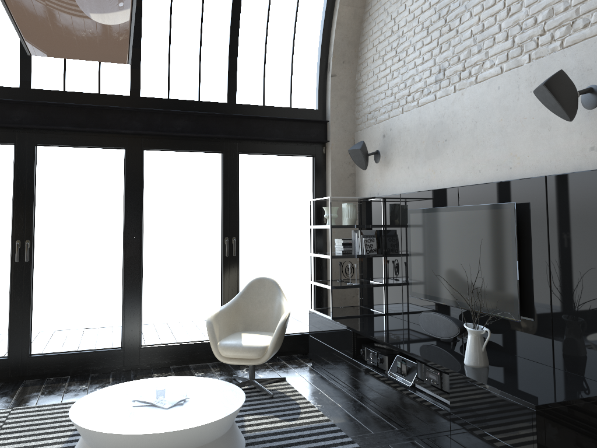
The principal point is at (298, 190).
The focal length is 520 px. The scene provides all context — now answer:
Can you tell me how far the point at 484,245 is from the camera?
363 centimetres

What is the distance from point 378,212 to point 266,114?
169 cm

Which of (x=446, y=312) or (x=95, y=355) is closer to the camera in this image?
(x=446, y=312)

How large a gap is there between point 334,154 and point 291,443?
3.31 m

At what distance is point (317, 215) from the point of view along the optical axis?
233 inches

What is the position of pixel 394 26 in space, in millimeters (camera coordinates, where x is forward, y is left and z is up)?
(5182, -969, 1645)

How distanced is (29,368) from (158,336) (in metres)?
2.07

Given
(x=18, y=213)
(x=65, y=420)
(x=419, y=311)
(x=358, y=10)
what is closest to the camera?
(x=65, y=420)

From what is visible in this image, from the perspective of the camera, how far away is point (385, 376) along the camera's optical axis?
152 inches

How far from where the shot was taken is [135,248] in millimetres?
5244

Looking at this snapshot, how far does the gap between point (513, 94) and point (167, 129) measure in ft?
11.1

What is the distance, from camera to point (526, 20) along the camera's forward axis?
3.51m

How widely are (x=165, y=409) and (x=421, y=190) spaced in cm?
280

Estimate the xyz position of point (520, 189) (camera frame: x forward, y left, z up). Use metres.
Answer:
(3.41, -1.47, 0.01)

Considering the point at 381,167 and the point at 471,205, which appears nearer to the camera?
the point at 471,205

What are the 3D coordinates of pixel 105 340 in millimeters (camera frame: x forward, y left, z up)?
(6542, 2451, -1908)

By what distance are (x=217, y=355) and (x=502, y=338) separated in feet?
7.40

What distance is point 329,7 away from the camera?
5.84 metres

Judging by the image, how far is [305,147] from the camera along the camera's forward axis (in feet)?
19.5

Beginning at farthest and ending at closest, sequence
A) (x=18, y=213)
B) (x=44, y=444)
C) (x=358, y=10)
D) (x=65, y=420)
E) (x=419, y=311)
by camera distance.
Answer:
(x=358, y=10)
(x=18, y=213)
(x=419, y=311)
(x=65, y=420)
(x=44, y=444)

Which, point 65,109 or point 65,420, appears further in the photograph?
point 65,109

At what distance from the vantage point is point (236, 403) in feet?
10.7

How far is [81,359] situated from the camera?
5008 millimetres
